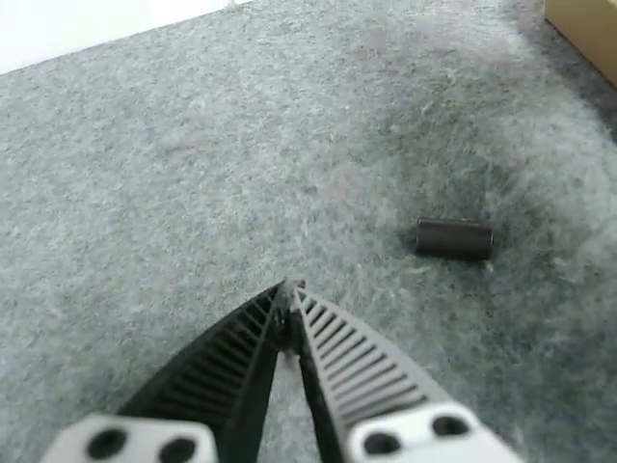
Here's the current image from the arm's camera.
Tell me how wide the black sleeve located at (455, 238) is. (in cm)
about 1.9 cm
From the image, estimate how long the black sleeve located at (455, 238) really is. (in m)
about 0.034 m
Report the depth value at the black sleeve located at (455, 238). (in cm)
about 20.5 cm
